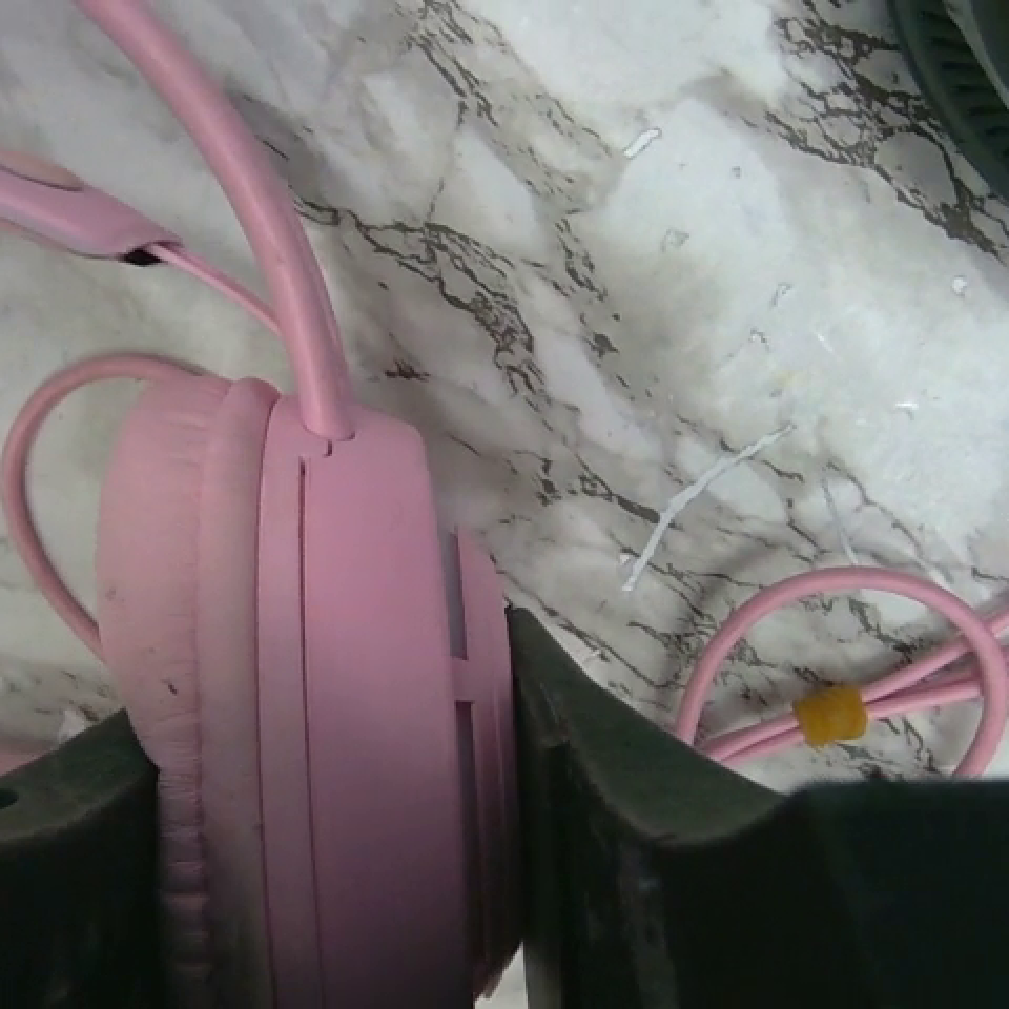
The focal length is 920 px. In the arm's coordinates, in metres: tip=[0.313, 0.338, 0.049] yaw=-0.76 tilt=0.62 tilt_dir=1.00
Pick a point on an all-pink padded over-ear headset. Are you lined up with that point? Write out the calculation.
All-pink padded over-ear headset: pixel (293, 629)
Spot straight below the gripper: (393, 625)
Offset right in the picture ≈ -0.001 m
Offset up in the picture ≈ 0.021 m
Picture right, in the arm's axes = (cos(yaw), sin(yaw)) = (cos(-0.76), sin(-0.76)) = (0.725, -0.689)
Picture up, in the arm's axes = (-sin(yaw), cos(yaw)) = (0.689, 0.725)
Move = offset right * picture right + offset up * picture up = -0.001 * (0.725, -0.689) + 0.021 * (0.689, 0.725) = (0.014, 0.016) m
New position = tip + move = (0.313, 0.338) + (0.014, 0.016) = (0.327, 0.354) m
Distance to move = sqrt(0.014^2 + 0.016^2) = 0.021 m
Lined up (within 0.02 m)? 0.021 >= 0.02, so no
